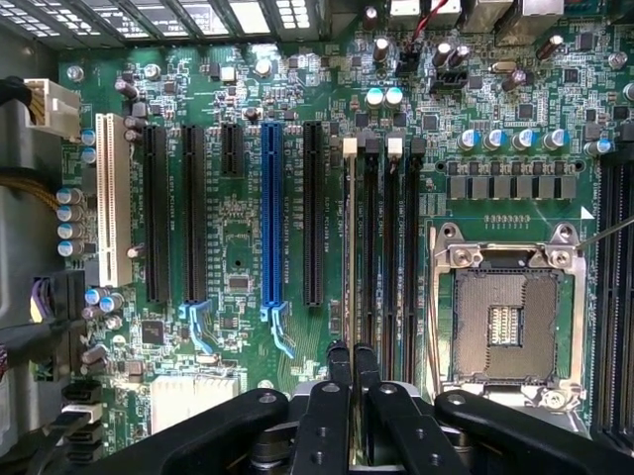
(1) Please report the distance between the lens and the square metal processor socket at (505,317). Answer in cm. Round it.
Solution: ~19 centimetres
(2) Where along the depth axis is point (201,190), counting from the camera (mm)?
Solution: ~200 millimetres
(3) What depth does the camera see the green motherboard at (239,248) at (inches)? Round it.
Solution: ~8 inches
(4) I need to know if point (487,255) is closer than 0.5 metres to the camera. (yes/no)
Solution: Yes
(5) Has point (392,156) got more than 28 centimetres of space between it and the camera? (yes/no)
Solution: No
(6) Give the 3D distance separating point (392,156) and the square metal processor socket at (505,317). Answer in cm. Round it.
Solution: ~10 centimetres
